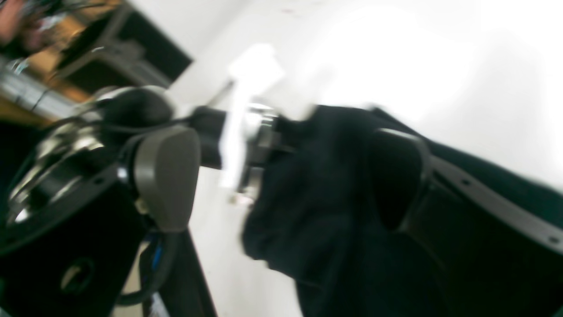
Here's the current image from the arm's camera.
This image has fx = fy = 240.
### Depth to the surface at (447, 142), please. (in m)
about 0.248 m

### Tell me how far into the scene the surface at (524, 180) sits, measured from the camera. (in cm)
about 20.4 cm

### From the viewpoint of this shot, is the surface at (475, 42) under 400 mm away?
yep

